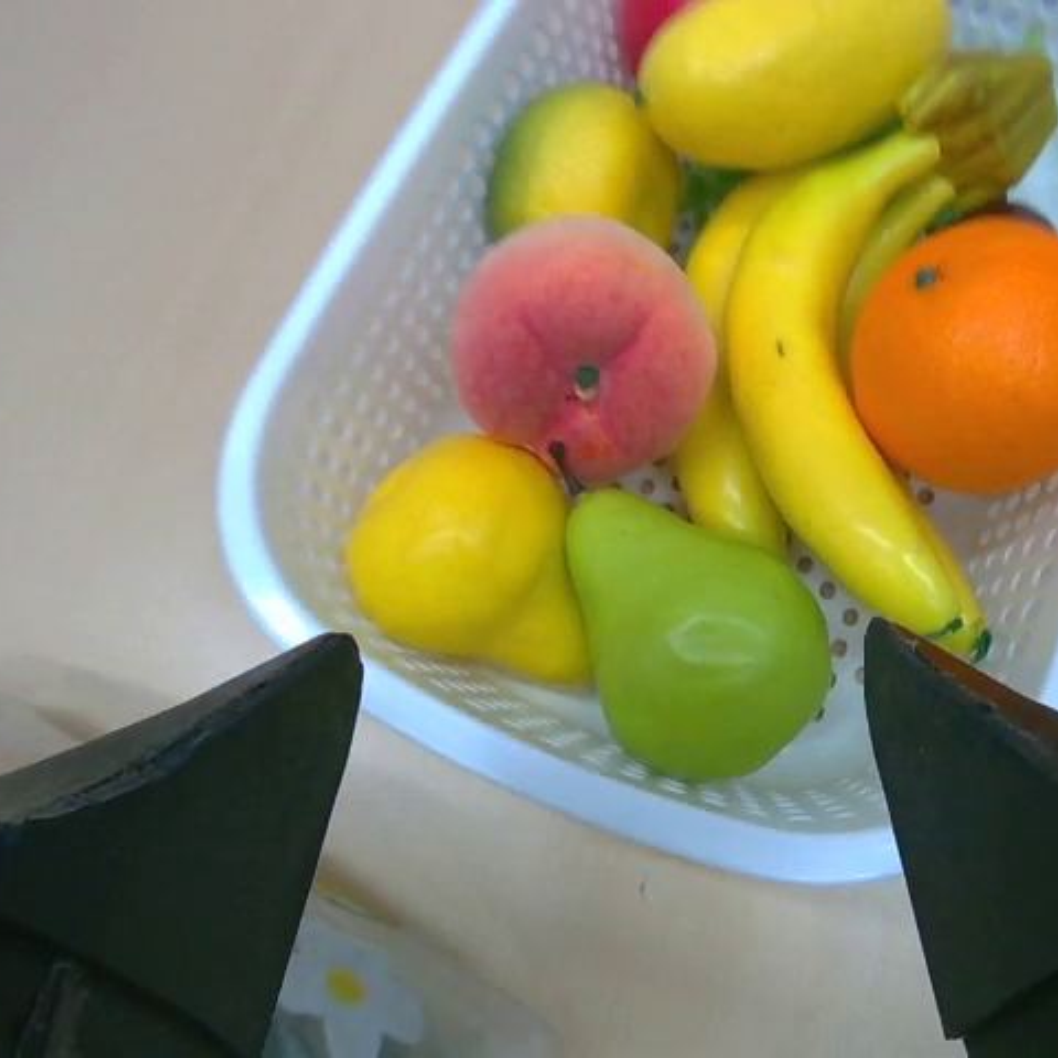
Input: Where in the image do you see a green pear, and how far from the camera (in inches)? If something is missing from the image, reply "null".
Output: x=691, y=629, 9 inches
